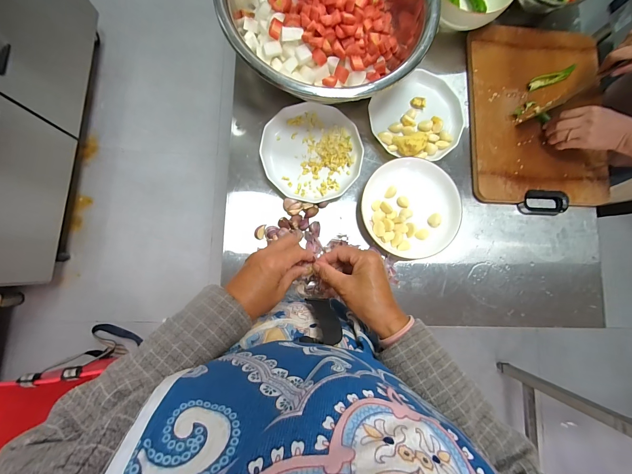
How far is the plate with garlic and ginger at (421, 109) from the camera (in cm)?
60.1
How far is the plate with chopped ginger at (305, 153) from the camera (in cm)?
57.5
